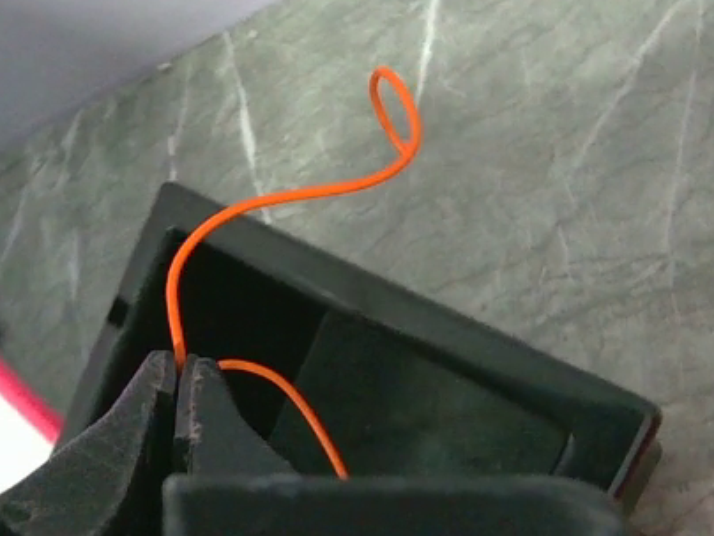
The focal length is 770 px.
<question>Estimate depth: point column 29, row 299. No need to be exact.</question>
<answer>about 0.33 m</answer>
<question>Camera-to-point column 66, row 336 range? No need to be exact.</question>
<answer>about 0.31 m</answer>
<question>how far is it point column 375, row 264 to point column 585, row 227
No need to be exact.</question>
<answer>about 0.06 m</answer>
<question>Tell me the distance from the viewpoint to point column 585, row 227. No need to be exact.</question>
<answer>about 0.21 m</answer>
<question>Estimate the camera's range to point column 347, row 448. No need to be exact.</question>
<answer>about 0.23 m</answer>
